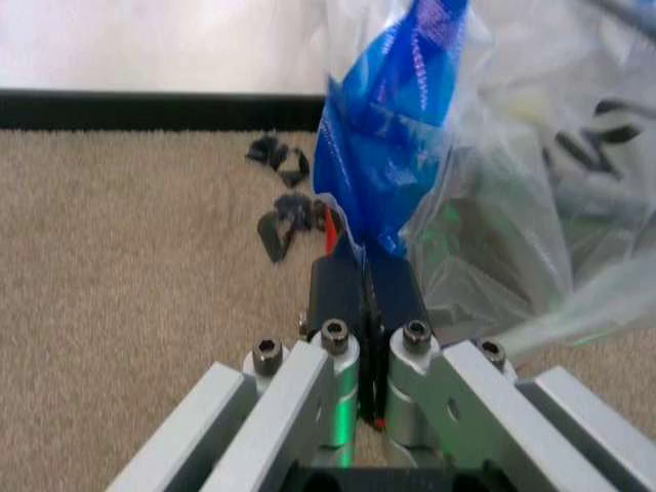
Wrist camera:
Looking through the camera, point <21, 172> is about 17.7 in away.
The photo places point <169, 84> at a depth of 19.0 in.
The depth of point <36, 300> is 14.3 in.
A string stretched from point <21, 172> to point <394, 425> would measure 22.7 in.
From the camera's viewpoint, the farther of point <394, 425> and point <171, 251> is point <171, 251>.
